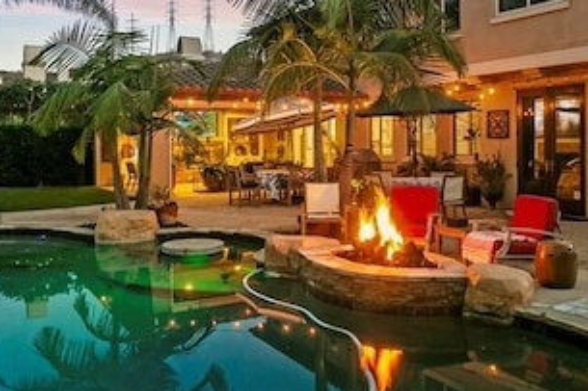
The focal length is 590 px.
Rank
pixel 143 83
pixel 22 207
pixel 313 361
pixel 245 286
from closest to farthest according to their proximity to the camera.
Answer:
pixel 313 361 < pixel 245 286 < pixel 143 83 < pixel 22 207

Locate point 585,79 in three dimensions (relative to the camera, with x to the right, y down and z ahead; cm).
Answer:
(588, -236, 1167)

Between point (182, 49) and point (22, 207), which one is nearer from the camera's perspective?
point (22, 207)

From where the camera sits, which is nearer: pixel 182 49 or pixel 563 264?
pixel 563 264

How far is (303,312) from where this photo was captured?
721 cm

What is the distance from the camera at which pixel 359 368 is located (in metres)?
5.62

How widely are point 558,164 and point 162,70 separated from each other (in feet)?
28.5

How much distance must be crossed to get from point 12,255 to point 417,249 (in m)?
7.68

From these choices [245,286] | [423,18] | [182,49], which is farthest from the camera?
[182,49]

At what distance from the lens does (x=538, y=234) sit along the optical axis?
24.7 feet

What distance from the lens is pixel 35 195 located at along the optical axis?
55.9 feet

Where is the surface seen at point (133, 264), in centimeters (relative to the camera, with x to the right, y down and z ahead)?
(-266, 113, 991)

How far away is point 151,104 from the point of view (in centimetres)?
1201

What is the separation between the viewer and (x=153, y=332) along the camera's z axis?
6.83 meters

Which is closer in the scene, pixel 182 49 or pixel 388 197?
pixel 388 197

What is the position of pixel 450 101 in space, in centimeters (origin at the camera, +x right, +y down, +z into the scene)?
(317, -194, 1177)

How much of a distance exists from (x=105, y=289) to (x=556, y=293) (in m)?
5.98

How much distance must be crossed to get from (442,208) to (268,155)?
1340cm

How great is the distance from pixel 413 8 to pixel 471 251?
478cm

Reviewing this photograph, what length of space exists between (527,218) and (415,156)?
6.01m

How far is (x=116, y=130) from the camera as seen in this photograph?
11.8m

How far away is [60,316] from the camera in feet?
24.6

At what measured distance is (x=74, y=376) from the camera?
5.65 metres
